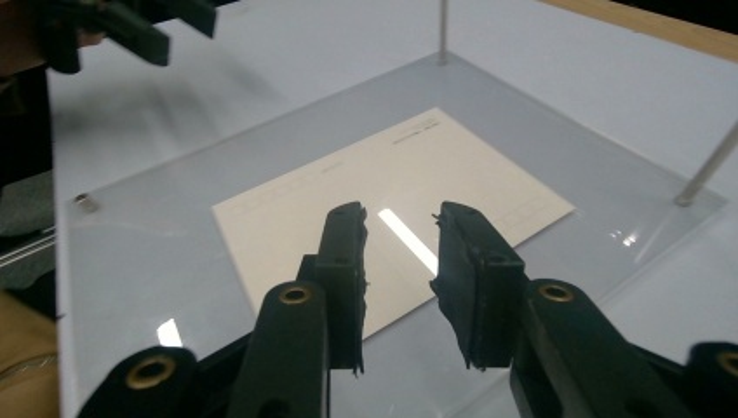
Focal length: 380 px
Query: Are the camera and the card at (392, 183) separated by more than 30 cm? Write 1 for yes and 0 for no.
Result: 0
Query: Compare the surface at (202, 249) with the surface at (244, 168): which one is closer to the camera?
Result: the surface at (202, 249)
Query: Please compare the surface at (51, 373) and the surface at (221, 331) and say which is nearer to the camera.
Result: the surface at (221, 331)
Query: Depth check: is the surface at (632, 323) in front of the surface at (657, 101) from the camera's point of view? Write 1 for yes and 0 for no.
Result: 1
Query: What's the distance from my viewpoint to the surface at (101, 141)? No need to be exact.
Result: 31 cm
